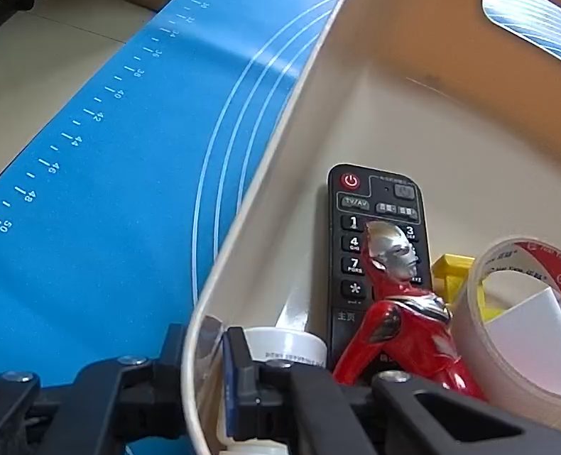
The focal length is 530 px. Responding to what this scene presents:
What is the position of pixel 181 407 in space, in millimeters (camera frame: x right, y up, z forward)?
(-18, -34, 94)

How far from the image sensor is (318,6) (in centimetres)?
36.1

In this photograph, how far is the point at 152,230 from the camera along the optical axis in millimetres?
245

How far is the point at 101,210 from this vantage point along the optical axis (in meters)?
0.24

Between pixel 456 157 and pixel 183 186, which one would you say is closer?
pixel 183 186

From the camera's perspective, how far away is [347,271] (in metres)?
0.23

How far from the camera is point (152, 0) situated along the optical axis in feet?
3.17

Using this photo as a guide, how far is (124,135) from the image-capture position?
0.27 meters

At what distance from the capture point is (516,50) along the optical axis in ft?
0.95

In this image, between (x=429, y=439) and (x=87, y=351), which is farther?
(x=87, y=351)

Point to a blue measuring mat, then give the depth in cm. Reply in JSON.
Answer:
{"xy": [94, 174], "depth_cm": 25.4}

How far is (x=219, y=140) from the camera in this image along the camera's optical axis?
280mm

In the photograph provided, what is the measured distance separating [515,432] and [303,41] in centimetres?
30.6

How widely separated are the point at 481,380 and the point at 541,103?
0.664ft

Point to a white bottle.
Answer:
(290, 348)

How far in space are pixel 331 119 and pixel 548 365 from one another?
0.544 feet

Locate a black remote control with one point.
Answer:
[357, 238]

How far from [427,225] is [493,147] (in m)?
0.09

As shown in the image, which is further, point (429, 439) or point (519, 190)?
point (519, 190)

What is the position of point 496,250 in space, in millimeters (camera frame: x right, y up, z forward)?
(96, -10, 221)
